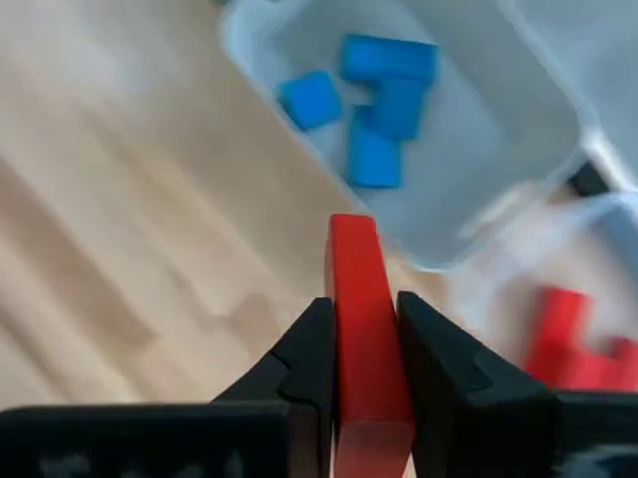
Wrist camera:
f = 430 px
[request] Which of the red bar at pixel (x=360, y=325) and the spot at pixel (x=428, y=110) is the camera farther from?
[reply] The spot at pixel (x=428, y=110)
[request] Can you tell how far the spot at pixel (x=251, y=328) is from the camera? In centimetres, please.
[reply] 32.6 cm
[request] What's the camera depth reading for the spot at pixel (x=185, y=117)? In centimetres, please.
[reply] 31.3 cm
